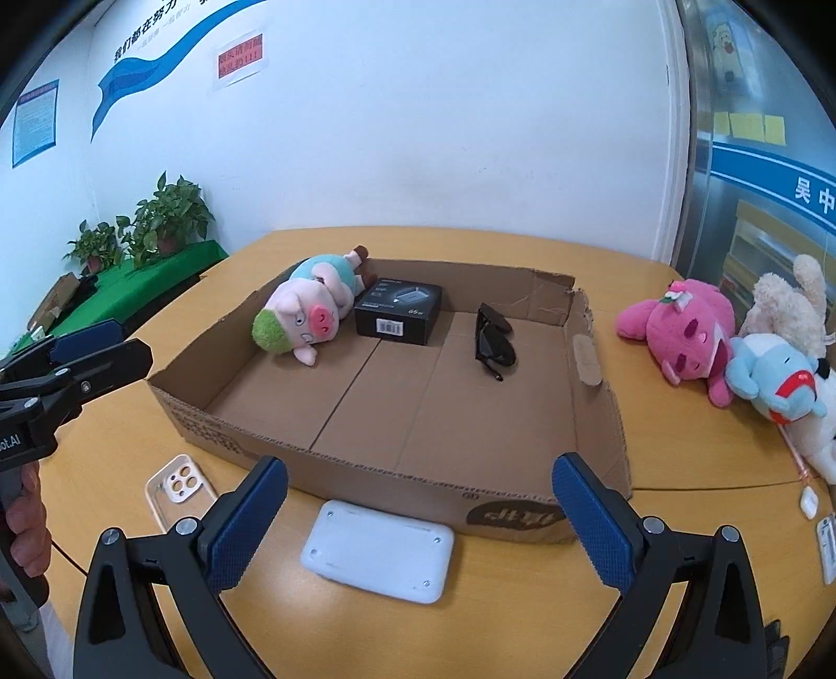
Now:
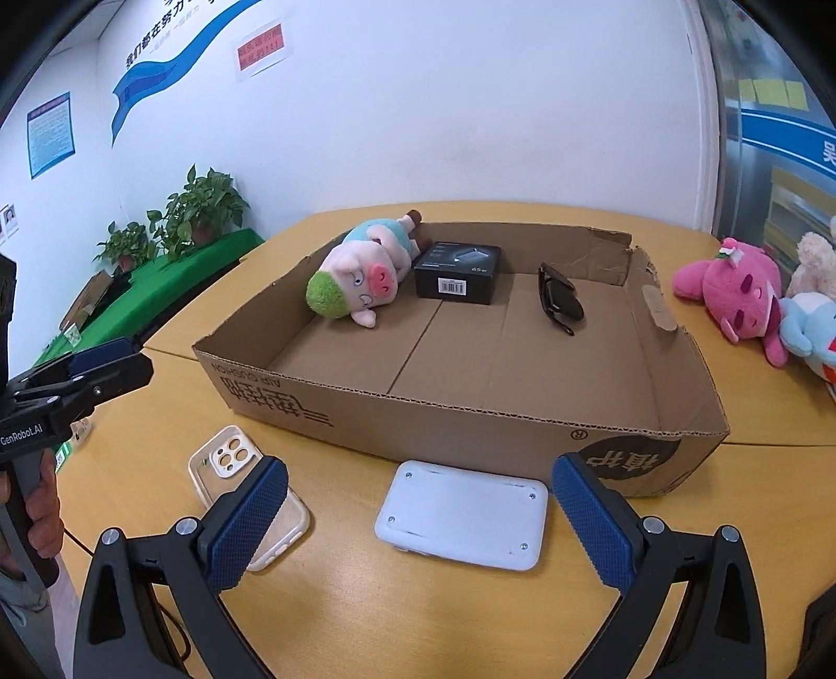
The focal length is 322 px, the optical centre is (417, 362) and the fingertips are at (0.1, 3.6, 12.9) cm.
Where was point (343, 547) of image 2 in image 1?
[276, 571]
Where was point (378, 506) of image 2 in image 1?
[304, 538]
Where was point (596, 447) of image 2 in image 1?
[489, 506]
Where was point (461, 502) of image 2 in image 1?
[374, 542]
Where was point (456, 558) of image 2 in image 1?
[369, 589]
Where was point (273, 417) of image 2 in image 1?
[218, 450]
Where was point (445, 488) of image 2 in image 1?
[361, 528]
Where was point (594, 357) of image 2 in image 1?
[518, 406]
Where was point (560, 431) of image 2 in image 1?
[454, 493]
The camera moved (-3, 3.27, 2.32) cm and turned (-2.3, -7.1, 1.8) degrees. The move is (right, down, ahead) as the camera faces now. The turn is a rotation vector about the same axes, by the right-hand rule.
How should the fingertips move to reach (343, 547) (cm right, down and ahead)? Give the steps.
Same point in image 1: (276, 571)
Lens distortion: too large to triangulate
Depth by eye ~ 19.7 cm
Right of the camera ~ -5.2 cm
Down from the camera ~ 13.2 cm
Offset = (right, down, depth) - fingertips = (-5.2, 13.2, 19.7) - (0.1, 3.6, 12.9) = (-5.3, 9.6, 6.8) cm
Would the fingertips close on that exact spot? no
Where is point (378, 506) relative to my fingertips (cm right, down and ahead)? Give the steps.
Same point in image 1: (304, 538)
Lens distortion: too large to triangulate
Depth by eye ~ 22.0 cm
Right of the camera ~ -2.9 cm
Down from the camera ~ 10.7 cm
Offset = (right, down, depth) - fingertips = (-2.9, 10.7, 22.0) - (0.1, 3.6, 12.9) = (-3.0, 7.1, 9.1) cm
Would the fingertips close on that exact spot? no
